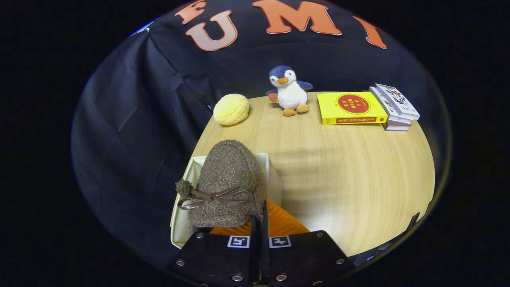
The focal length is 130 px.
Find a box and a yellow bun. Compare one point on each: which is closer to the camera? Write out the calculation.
Box: pixel (181, 223), depth ~ 21.2 cm
Yellow bun: pixel (231, 109), depth ~ 50.4 cm
Depths: 21.2 < 50.4
Closer to the camera: box
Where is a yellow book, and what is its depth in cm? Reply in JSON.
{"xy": [351, 108], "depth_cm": 36.8}
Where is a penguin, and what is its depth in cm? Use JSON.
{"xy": [289, 91], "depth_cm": 44.1}
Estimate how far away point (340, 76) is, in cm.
46.8
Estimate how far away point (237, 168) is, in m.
0.142
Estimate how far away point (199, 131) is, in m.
1.030
